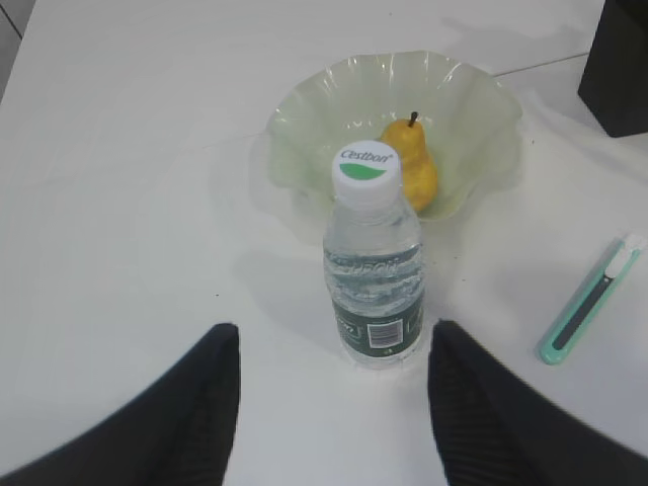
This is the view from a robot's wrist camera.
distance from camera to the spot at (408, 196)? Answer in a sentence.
It's 39.5 centimeters away.
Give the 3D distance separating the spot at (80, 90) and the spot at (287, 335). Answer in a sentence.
I get 44.8 centimeters.
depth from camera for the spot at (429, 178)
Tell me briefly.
Estimated at 39.7 centimeters.
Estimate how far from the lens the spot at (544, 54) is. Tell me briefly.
Somewhere near 54.9 centimeters.
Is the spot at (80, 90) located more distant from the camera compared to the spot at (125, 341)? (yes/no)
yes
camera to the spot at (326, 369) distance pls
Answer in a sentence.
It's roughly 35.6 centimeters from the lens.
